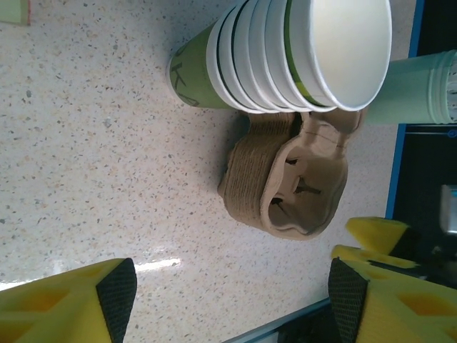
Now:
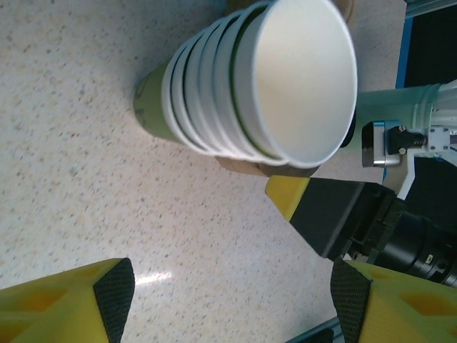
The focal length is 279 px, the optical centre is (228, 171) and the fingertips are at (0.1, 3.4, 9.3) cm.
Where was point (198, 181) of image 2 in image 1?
[221, 143]
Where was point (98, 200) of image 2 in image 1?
[129, 153]
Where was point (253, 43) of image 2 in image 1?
out of view
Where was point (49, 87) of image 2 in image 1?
[86, 40]
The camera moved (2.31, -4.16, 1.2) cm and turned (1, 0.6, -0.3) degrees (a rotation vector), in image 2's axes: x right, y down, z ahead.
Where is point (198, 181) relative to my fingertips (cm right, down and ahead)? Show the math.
Match in image 1: (221, 143)
Lens distortion: small
With the camera's turn undone = (221, 143) rotated by (-1, -0.6, 0.3) degrees = (218, 148)
Disparity in y = 148 - 181 = -33 px
Pixels from centre = 148 - 171 = -23 px
Depth = (focal length × move down - pixels from centre × move ahead) / disparity = (279 × (-4.16) - (-23) × 1.2) / (-33) = (-1160.64 - (-27.6)) / (-33) = -1133.04 / (-33) = 34.3 cm
Right of the camera = (x - centre x) × depth / focal length = (198 - 228) × 34.3 / 279 = -3.7 cm
Down from the camera = (y - centre y) × depth / focal length = (181 - 171) × 34.3 / 279 = 1.2 cm
Offset = (right, down, depth) - fingertips = (-3.7, 1.2, 34.3) - (0.1, 3.4, 9.3) = (-3.8, -2.2, 25.0) cm
Between the fingers? no
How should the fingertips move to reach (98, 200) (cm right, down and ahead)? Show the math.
Match in image 1: (129, 153)
Lens distortion: small
With the camera's turn undone = (129, 153) rotated by (-1, -0.6, 0.3) degrees = (126, 157)
Disparity in y = 157 - 200 = -43 px
Pixels from centre = 157 - 171 = -14 px
Depth = (focal length × move down - pixels from centre × move ahead) / disparity = (279 × (-4.16) - (-14) × 1.2) / (-43) = (-1160.64 - (-16.8)) / (-43) = -1143.84 / (-43) = 26.6 cm
Right of the camera ≈ -12.5 cm
Down from the camera ≈ 2.8 cm
Offset = (right, down, depth) - fingertips = (-12.5, 2.8, 26.6) - (0.1, 3.4, 9.3) = (-12.6, -0.6, 17.3) cm
Between the fingers? no
